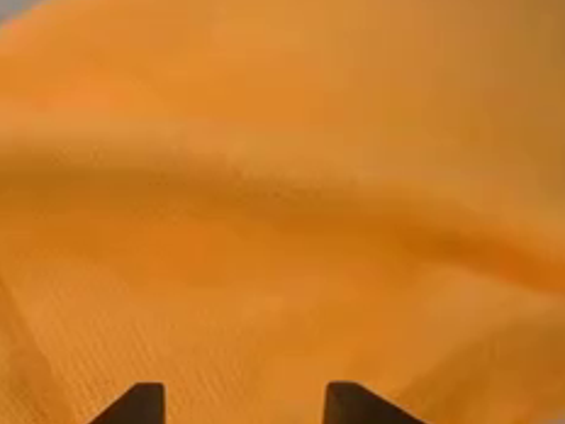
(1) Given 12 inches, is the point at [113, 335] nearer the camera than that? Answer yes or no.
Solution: Yes
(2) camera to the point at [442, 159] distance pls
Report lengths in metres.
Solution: 0.227 metres
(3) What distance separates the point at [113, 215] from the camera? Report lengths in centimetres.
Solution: 21.0 centimetres
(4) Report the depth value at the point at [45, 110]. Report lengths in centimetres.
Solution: 21.6 centimetres
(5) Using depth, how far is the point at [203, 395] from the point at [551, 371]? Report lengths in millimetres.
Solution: 84 millimetres
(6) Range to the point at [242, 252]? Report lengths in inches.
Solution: 8.1 inches
